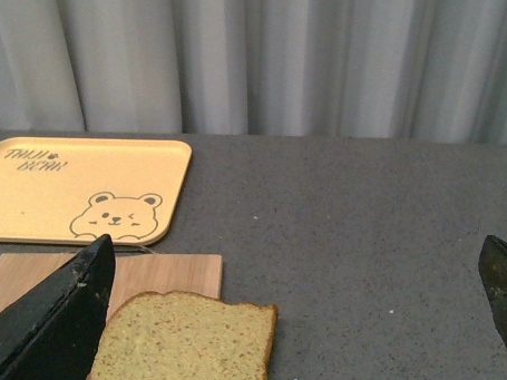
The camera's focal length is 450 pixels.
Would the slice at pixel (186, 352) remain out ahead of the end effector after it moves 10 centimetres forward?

yes

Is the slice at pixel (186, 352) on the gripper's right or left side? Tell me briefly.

Left, judging by the image.

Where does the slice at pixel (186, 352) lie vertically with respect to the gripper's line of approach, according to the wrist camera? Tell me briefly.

Around 26.0 centimetres down, I think.

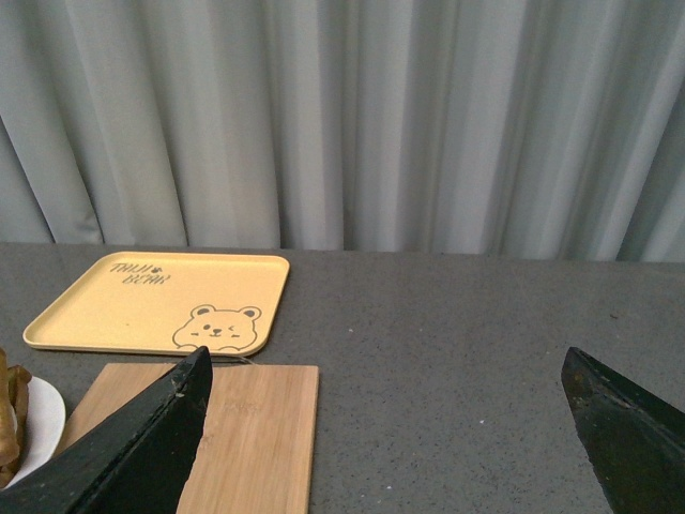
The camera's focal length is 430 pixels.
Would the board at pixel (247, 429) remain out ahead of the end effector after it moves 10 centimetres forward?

yes

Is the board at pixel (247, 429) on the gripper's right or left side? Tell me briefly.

Left, judging by the image.

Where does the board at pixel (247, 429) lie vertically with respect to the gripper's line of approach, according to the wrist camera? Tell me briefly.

Around 26.4 centimetres down, I think.

